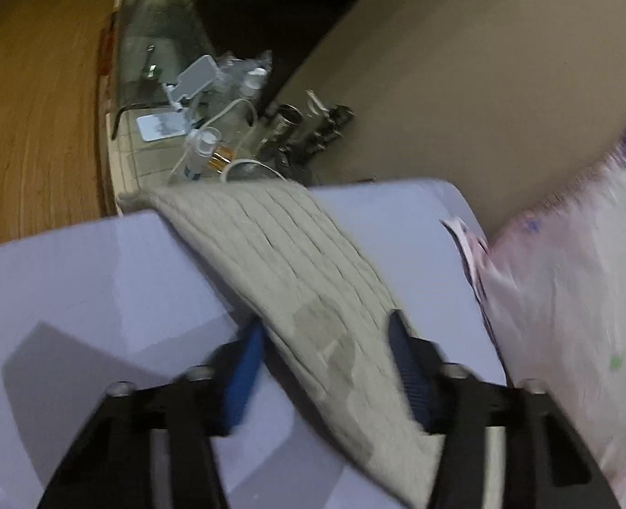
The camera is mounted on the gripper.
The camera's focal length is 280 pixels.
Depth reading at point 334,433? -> 10 cm
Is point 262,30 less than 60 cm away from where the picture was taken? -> yes
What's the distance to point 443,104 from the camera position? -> 34 cm
